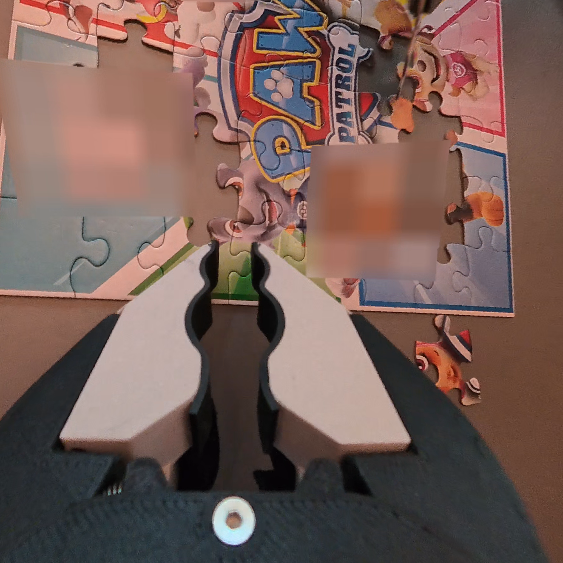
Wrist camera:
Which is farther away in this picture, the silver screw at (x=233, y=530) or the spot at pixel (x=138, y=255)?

The spot at pixel (x=138, y=255)

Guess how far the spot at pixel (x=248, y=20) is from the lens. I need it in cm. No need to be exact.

Approx. 17 cm

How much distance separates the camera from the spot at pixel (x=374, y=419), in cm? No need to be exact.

Approx. 7 cm

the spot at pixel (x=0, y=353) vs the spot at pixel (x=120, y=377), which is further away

The spot at pixel (x=0, y=353)

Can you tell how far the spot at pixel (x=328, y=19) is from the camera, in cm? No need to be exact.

Approx. 19 cm

